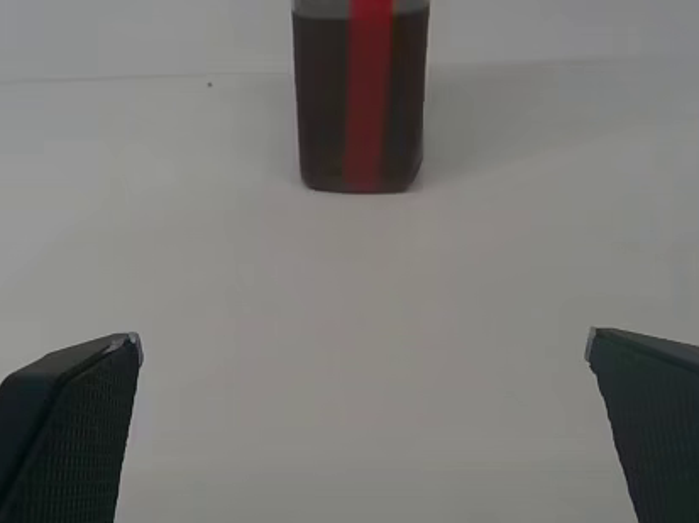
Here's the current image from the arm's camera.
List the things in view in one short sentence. A dark container with a red vertical stripe, a white surface and two black gripper fingers are in view.
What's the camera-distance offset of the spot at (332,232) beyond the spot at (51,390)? 16.3 cm.
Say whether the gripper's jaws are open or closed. The gripper's jaws are open.
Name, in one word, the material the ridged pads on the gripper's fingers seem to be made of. Rubber
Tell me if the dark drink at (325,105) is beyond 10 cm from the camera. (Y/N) Y.
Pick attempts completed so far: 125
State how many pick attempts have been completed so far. So far, 125 pick attempts have been completed.
